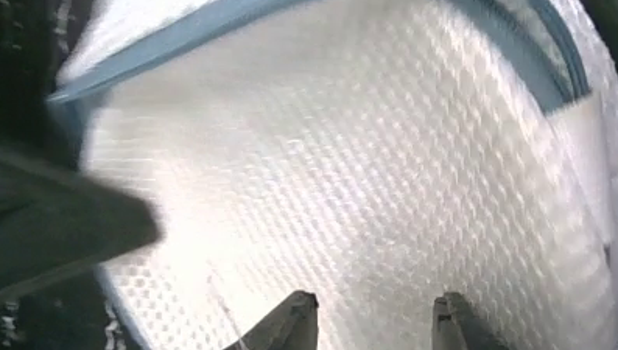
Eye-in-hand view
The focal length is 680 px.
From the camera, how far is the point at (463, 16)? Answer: approximately 126 millimetres
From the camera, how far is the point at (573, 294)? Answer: approximately 126 millimetres
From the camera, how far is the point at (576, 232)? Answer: approximately 124 millimetres
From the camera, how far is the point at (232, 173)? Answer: approximately 183 millimetres
